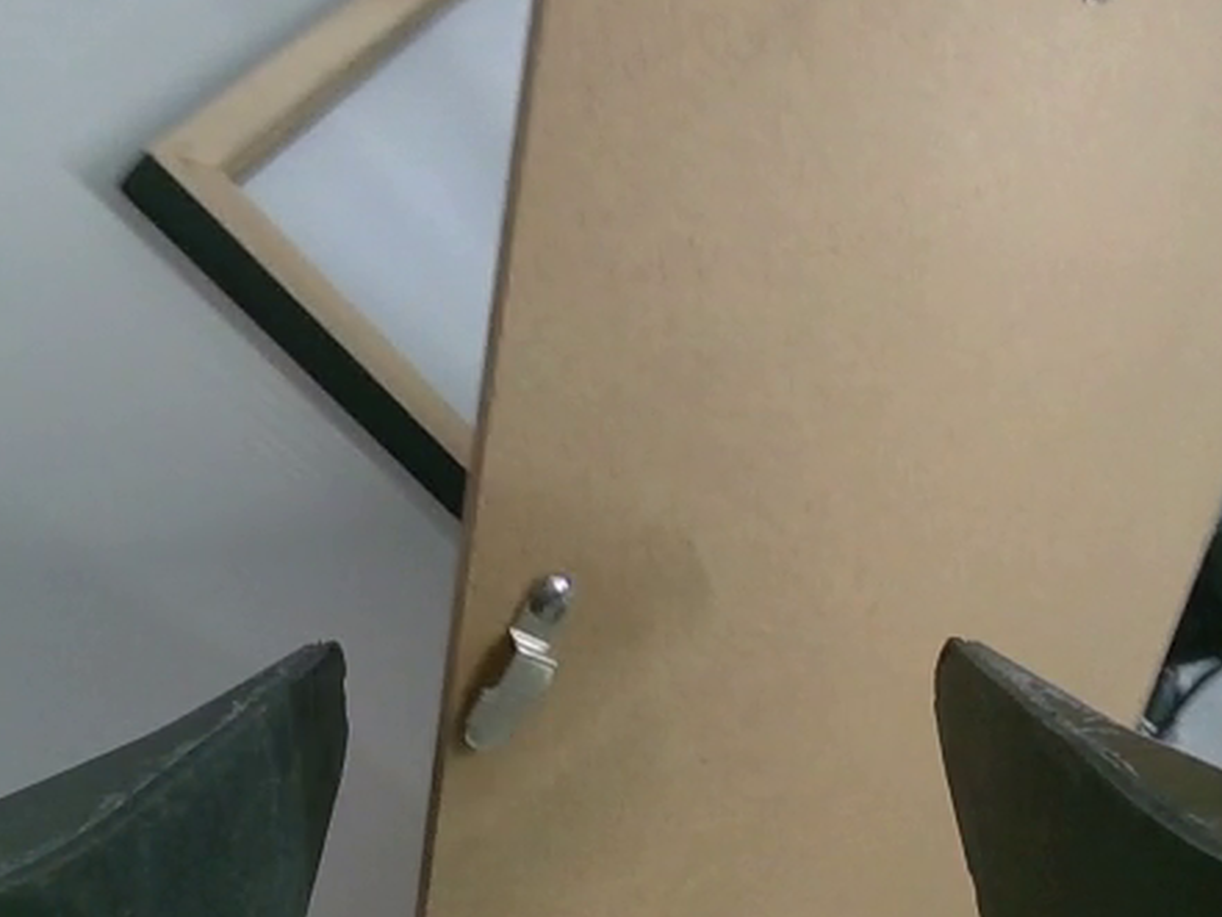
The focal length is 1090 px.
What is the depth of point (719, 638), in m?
0.18
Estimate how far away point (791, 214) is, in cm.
15.8
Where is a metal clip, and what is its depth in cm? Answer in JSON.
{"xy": [505, 702], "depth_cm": 14.7}
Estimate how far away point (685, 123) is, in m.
0.14
